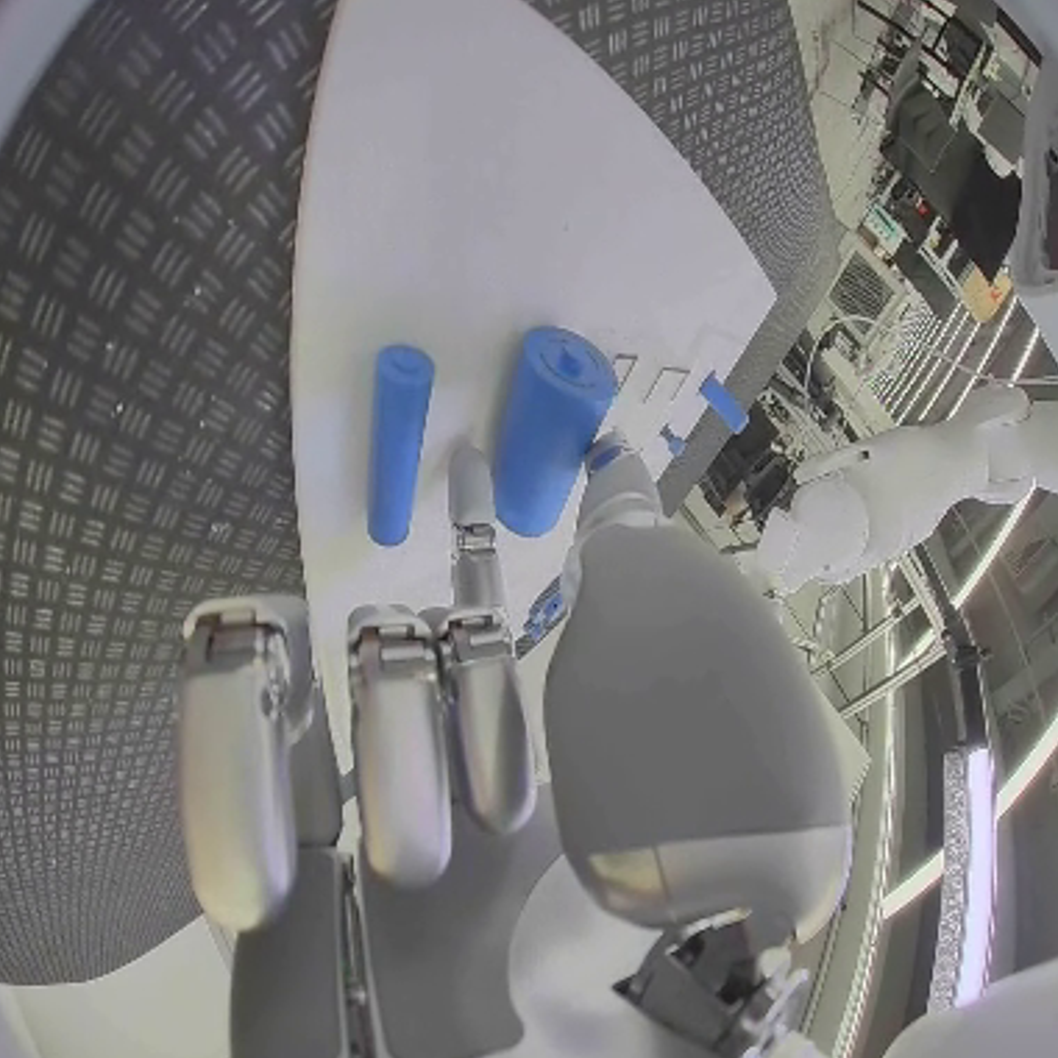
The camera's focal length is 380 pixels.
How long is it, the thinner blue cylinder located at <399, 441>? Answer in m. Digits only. 0.049
